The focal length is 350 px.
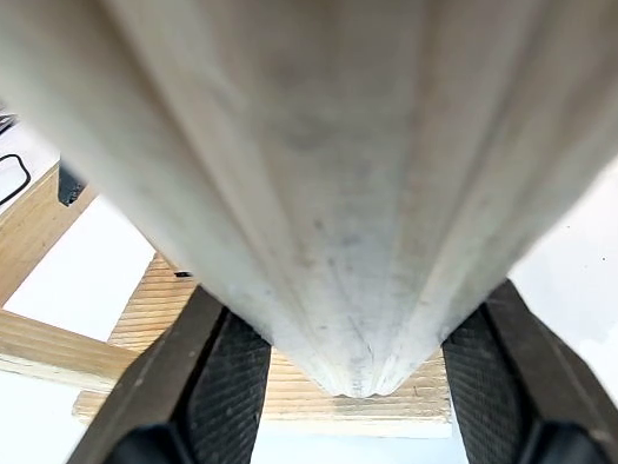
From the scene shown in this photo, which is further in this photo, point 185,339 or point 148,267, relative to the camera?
point 148,267

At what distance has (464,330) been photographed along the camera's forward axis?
0.071m

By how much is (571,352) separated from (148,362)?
0.235 ft

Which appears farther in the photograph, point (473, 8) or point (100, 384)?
point (100, 384)

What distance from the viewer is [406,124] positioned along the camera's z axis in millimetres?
36

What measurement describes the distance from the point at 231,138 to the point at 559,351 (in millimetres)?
61

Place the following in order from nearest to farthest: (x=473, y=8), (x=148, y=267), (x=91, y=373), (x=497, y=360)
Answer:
(x=473, y=8) < (x=497, y=360) < (x=91, y=373) < (x=148, y=267)

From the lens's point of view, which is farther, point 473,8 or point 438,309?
point 438,309

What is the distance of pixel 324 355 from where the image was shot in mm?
79

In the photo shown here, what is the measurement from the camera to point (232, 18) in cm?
3.2

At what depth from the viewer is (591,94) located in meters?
0.036

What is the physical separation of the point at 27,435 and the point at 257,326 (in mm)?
238

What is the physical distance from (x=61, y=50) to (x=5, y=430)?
0.934 ft

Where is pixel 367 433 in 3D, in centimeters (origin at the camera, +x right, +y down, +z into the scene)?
(2.6, 9.0, 15.6)

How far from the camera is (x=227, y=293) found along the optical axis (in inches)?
2.54

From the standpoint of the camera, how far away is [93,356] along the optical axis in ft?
0.604

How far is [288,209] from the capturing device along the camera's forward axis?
0.046 meters

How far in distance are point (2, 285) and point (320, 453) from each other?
0.555ft

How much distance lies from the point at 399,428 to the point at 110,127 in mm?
156

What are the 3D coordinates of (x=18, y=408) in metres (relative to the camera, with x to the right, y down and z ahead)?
(-0.180, 0.110, 0.237)

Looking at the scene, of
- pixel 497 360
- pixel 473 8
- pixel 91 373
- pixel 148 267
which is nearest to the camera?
pixel 473 8

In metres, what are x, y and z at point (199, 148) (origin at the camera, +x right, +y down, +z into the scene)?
(-0.012, -0.009, 0.041)

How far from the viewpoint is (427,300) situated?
2.42 inches
